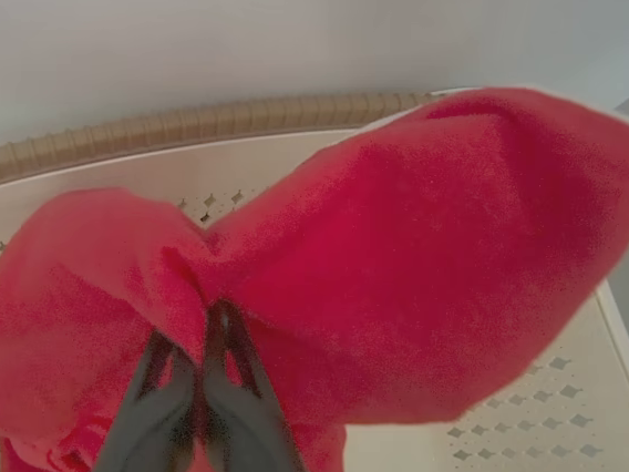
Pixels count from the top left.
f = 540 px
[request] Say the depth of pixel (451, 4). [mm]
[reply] 214 millimetres.
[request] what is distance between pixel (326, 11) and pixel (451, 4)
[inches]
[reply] 2 inches.
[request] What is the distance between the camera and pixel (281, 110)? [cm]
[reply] 23 centimetres.
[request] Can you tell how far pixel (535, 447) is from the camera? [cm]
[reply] 24 centimetres.
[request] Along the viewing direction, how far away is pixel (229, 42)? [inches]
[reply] 8 inches.
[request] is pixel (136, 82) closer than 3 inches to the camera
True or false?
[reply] False.
